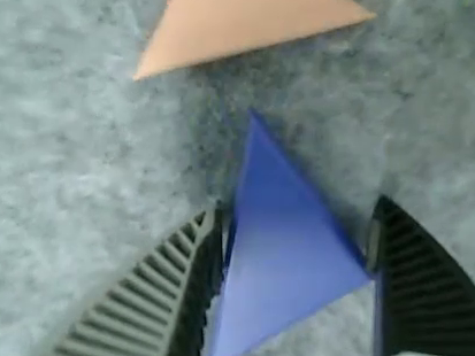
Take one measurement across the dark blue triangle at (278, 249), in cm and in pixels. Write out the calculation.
Real span ≈ 3.1 cm
Endpoints: (229, 240), (364, 266)
Span in the image = √((364 - 229)² + (266 - 240)²) = 137 px
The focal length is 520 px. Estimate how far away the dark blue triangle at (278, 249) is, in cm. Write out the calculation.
Distance = focal length · real span / span in the image = 520 · 3.1 / 137 = 11.8 cm
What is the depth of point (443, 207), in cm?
12.3
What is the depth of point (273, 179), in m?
0.11
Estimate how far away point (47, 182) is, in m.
0.12
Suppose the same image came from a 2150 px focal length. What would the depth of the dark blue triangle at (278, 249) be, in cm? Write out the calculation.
Distance = focal length · real span / span in the image = 2150 · 3.1 / 137 = 48.6 cm
